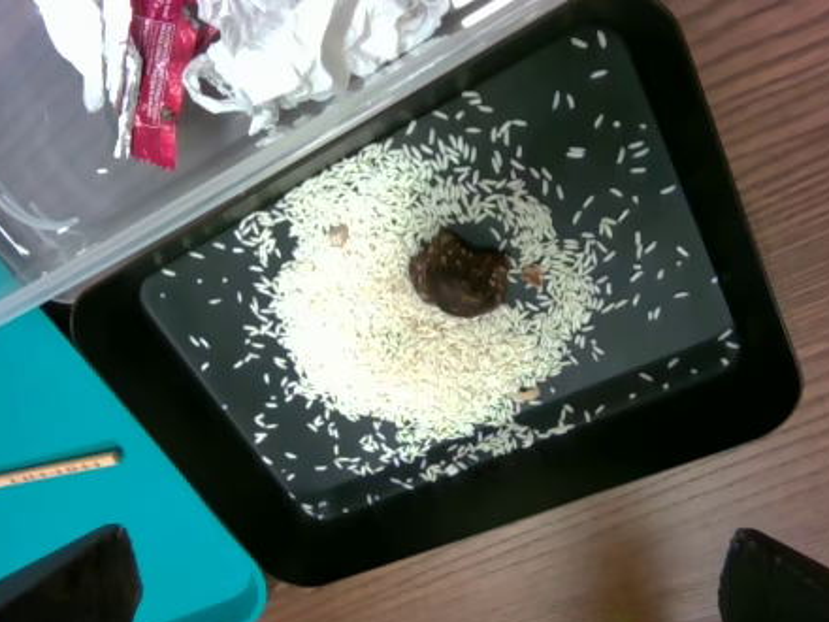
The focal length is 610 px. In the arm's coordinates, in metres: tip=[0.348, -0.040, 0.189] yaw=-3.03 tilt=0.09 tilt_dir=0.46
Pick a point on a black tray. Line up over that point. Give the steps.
Black tray: at (671, 426)
Spot straight below the gripper: (465, 222)
Gap right in the picture ≈ 0.100 m
Gap up in the picture ≈ -0.090 m
Picture right, in the arm's axes = (cos(yaw), sin(yaw)) = (cos(-3.03), sin(-3.03)) = (-0.994, -0.111)
Picture up, in the arm's axes = (-sin(yaw), cos(yaw)) = (0.111, -0.994)
Move = gap right × picture right + gap up × picture up = 0.100 × (-0.994, -0.111) + (-0.090) × (0.111, -0.994) = (-0.109, 0.078) m
Goal = tip + move = (0.348, -0.040) + (-0.109, 0.078) = (0.239, 0.038) m
Distance to move = √((-0.109)² + 0.078²) = 0.134 m
Lined up to begin with (within 0.02 m)? 0.134 ≥ 0.02, so no
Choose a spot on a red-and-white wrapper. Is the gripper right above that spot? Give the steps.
Red-and-white wrapper: at (161, 27)
Spot straight below the gripper: (465, 222)
Gap right in the picture ≈ -0.109 m
Gap up in the picture ≈ 0.076 m
Picture right, in the arm's axes = (cos(yaw), sin(yaw)) = (cos(-3.03), sin(-3.03)) = (-0.994, -0.111)
Picture up, in the arm's axes = (-sin(yaw), cos(yaw)) = (0.111, -0.994)
Move = gap right × picture right + gap up × picture up = -0.109 × (-0.994, -0.111) + 0.076 × (0.111, -0.994) = (0.117, -0.063) m
Goal = tip + move = (0.348, -0.040) + (0.117, -0.063) = (0.465, -0.103) m
Distance to move = √(0.117² + (-0.063)²) = 0.133 m
Lined up (within 0.02 m)? 0.133 ≥ 0.02, so no
